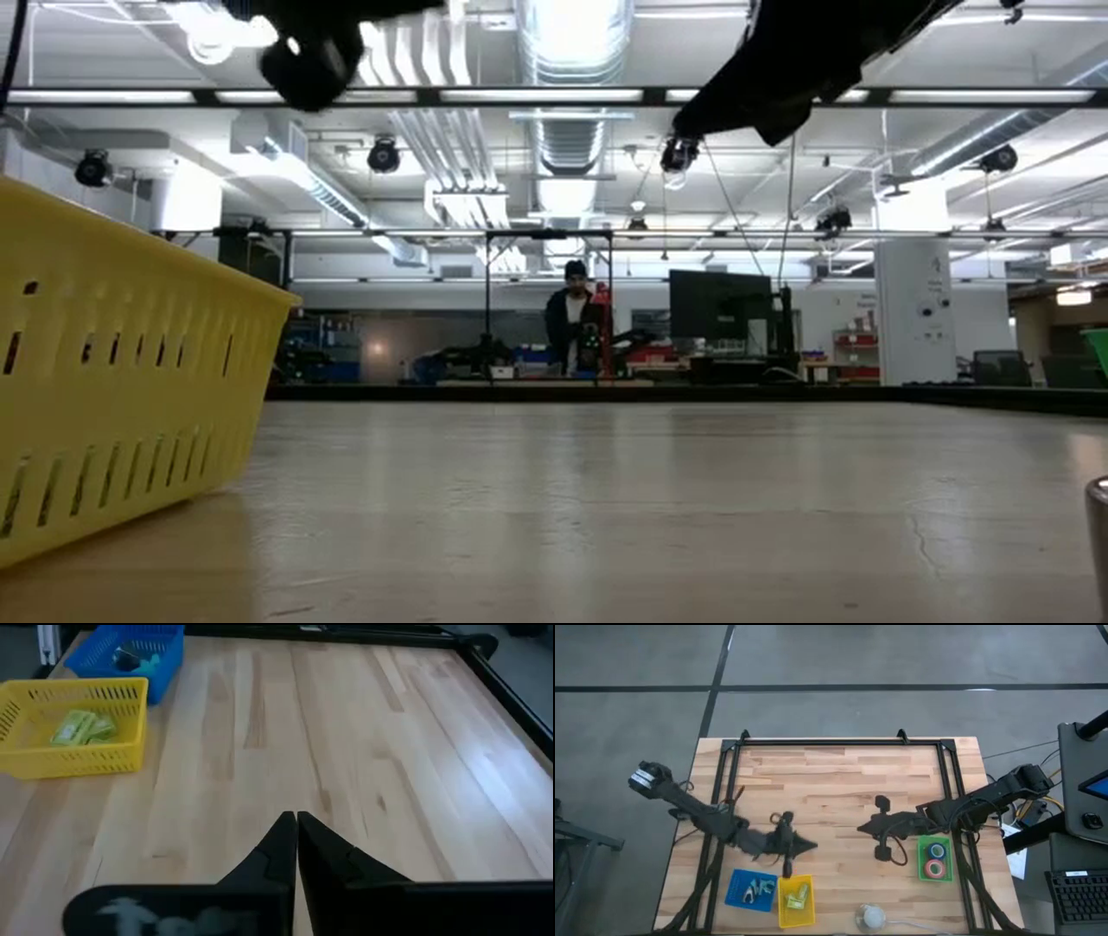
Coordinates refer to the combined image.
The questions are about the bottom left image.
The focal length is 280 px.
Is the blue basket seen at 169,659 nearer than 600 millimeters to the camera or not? Yes
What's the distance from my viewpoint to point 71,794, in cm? 30.3 centimeters
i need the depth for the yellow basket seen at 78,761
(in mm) 290 millimeters
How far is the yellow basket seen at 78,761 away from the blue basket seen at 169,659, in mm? 205 millimeters
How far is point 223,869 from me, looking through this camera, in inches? 10.6 inches
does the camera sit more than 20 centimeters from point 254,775 Yes
